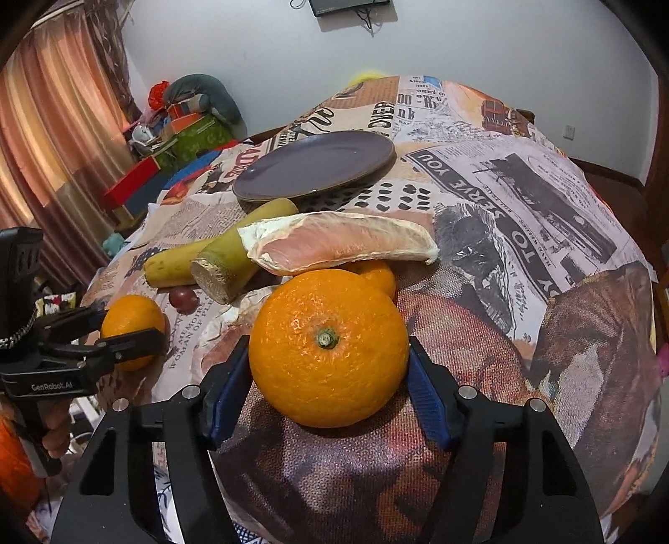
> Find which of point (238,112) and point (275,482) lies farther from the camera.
point (238,112)
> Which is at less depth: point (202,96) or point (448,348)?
point (448,348)
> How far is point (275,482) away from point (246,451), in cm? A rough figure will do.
2
